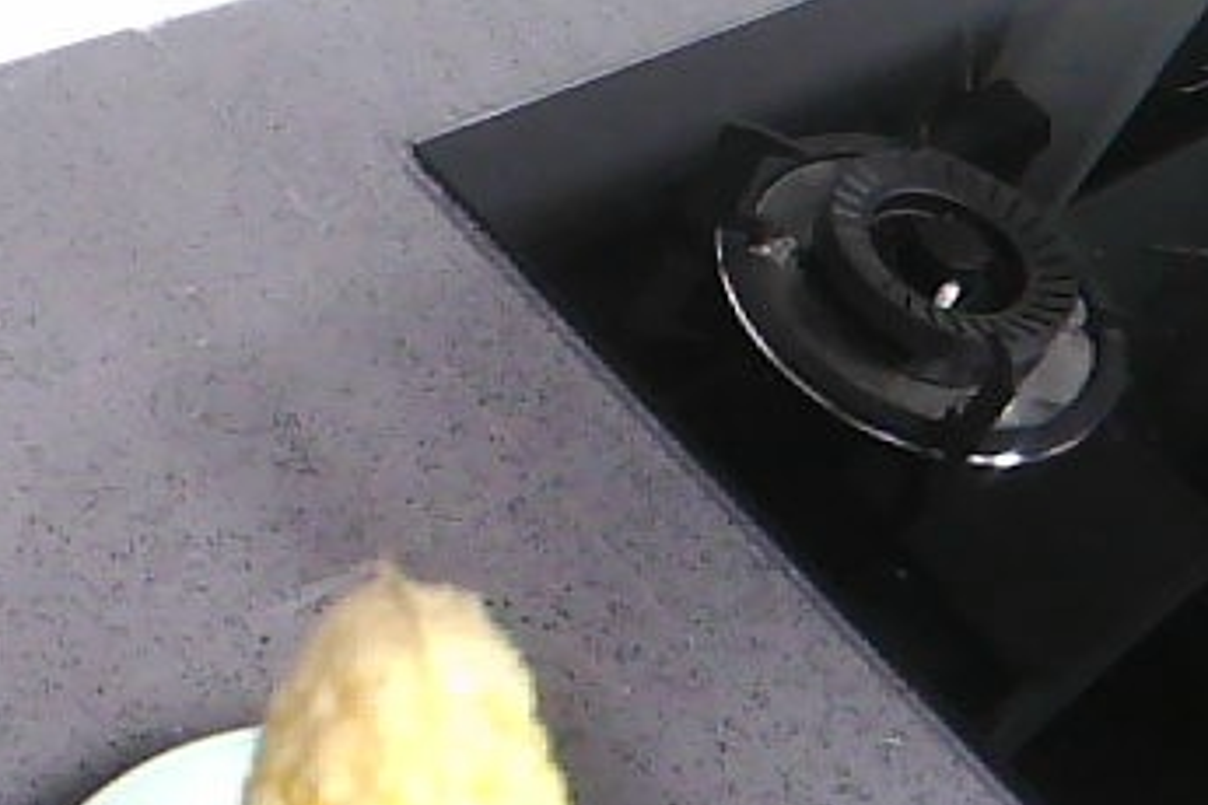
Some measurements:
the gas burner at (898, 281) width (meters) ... 0.170
